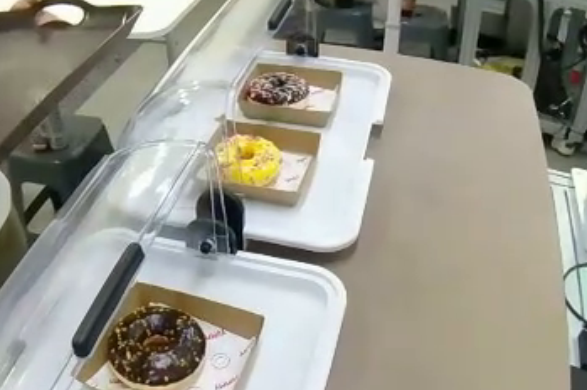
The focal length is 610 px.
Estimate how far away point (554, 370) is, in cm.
55.1
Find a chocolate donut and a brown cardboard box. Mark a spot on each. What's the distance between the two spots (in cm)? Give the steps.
Chocolate donut: at (158, 343), depth ≈ 56.6 cm
Brown cardboard box: at (232, 318), depth ≈ 59.5 cm
Difference in the image plane ≈ 7.4 cm
Depth difference = 59.5 - 56.6 = 2.9 cm
Distance = √(difference in the image plane² + depth difference²) = √(7.4² + 2.9²) = 7.9 cm
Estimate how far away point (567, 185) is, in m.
0.973
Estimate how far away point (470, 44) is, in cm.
207.6
